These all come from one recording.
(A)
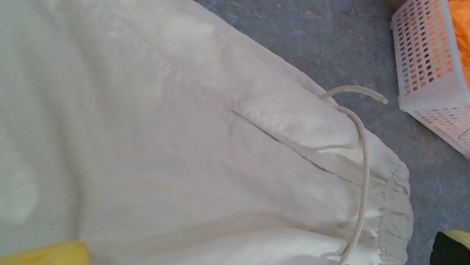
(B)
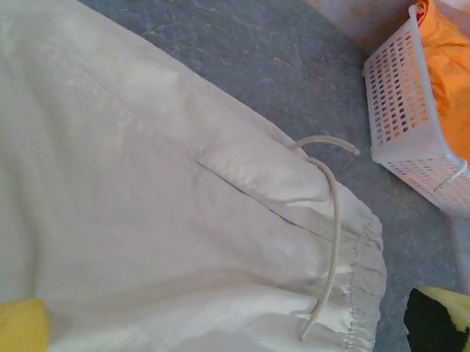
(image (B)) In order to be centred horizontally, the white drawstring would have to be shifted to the left.
